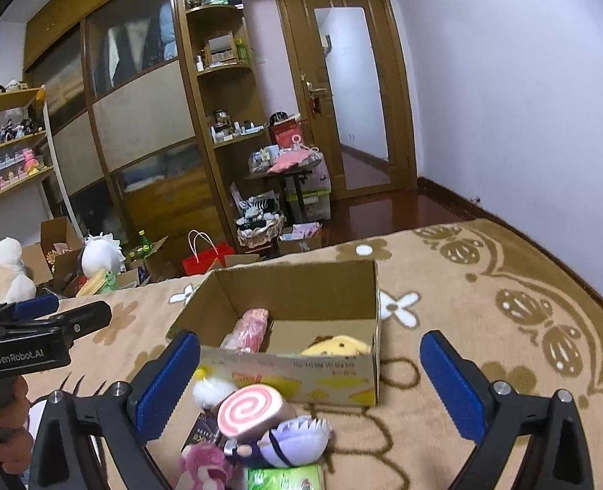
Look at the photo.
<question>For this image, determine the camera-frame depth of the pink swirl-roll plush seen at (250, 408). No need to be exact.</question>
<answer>Roughly 237 mm.</answer>
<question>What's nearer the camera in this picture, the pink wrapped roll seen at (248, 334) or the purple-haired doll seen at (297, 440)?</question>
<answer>Looks like the purple-haired doll.</answer>
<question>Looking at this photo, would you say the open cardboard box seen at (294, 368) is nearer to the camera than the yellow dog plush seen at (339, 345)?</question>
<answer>Yes.</answer>
